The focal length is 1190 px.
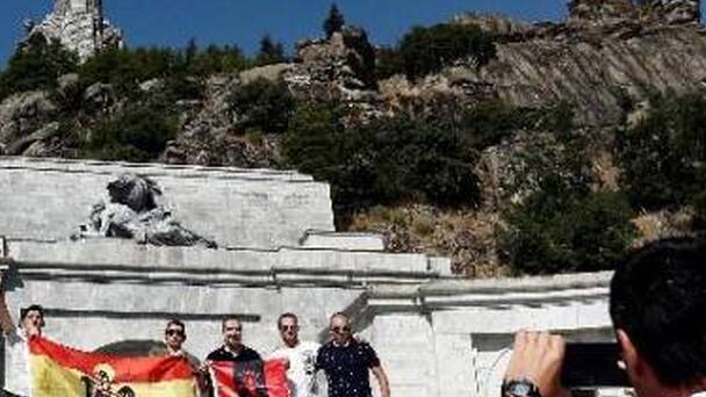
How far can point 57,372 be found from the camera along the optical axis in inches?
571

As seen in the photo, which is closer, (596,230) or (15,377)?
(15,377)

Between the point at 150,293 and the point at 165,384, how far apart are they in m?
8.34

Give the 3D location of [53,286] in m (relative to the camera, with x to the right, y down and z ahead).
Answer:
(-5.88, 1.73, 23.07)

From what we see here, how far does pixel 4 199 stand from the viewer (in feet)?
85.1

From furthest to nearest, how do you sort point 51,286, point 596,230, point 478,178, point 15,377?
point 478,178, point 596,230, point 51,286, point 15,377

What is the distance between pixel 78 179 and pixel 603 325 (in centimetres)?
1228

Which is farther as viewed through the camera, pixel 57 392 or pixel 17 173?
pixel 17 173

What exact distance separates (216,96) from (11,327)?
59.3 m

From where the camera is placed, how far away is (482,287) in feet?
71.6

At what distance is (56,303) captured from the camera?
2292cm

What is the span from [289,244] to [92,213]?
14.7ft

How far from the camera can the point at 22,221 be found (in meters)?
25.6

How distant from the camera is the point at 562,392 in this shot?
3.43 metres

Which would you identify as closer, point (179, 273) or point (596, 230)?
point (179, 273)

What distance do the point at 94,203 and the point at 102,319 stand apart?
3995 mm

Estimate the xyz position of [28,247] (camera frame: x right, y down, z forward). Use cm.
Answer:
(-647, 99, 2336)

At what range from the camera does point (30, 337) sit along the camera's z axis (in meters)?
14.0

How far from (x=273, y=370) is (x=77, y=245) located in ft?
34.7

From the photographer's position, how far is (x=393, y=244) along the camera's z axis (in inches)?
2244

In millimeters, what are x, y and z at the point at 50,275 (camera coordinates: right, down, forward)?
(-5952, 1526, 23086)

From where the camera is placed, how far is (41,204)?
85.5ft

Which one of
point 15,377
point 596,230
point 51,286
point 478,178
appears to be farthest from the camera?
point 478,178
